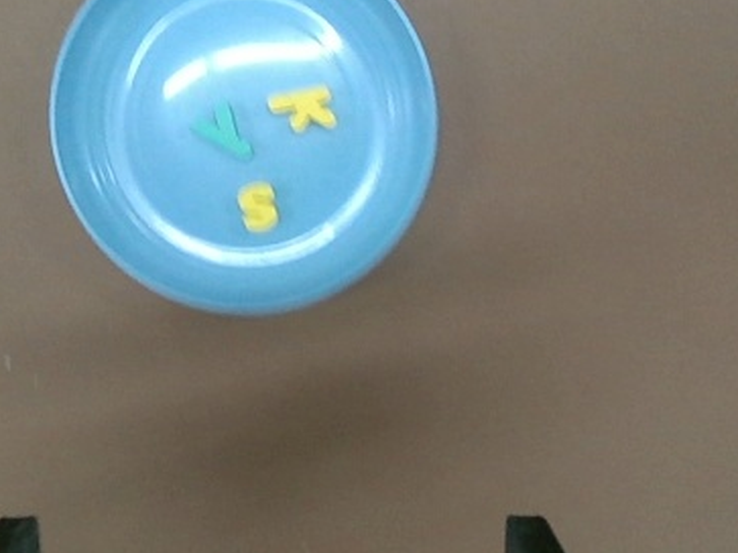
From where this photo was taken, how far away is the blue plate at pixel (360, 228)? ~16.8 inches
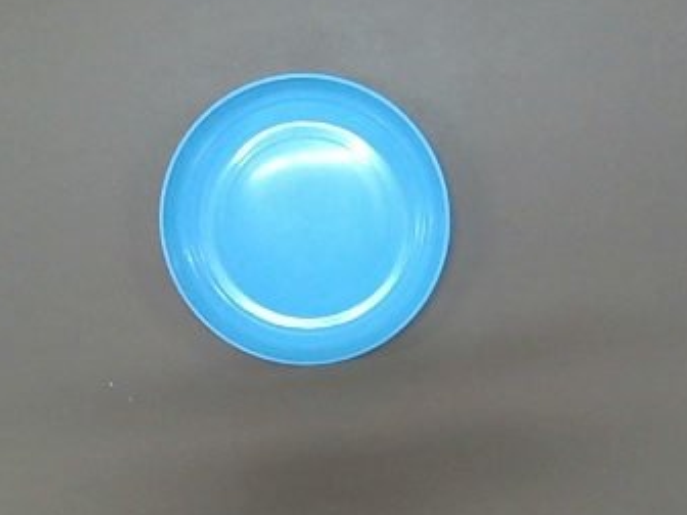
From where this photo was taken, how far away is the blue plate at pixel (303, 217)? ~21.9 inches
